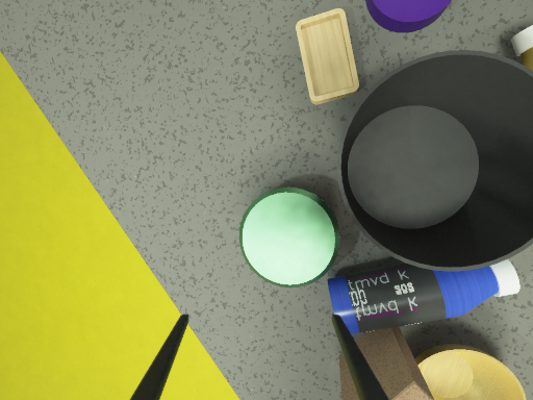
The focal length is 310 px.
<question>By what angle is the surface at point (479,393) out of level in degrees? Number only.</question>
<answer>46</answer>
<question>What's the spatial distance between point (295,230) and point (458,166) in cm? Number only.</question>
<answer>14.6</answer>
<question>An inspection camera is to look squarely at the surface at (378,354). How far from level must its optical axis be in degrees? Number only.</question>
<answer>0</answer>
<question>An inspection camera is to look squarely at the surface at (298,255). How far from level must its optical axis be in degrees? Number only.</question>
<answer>90</answer>
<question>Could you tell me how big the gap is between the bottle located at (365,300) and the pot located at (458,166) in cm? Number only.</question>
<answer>1.5</answer>
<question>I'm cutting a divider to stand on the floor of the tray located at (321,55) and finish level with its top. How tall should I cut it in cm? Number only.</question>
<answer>0.8</answer>
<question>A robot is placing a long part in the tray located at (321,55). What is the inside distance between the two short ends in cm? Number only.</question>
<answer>6.2</answer>
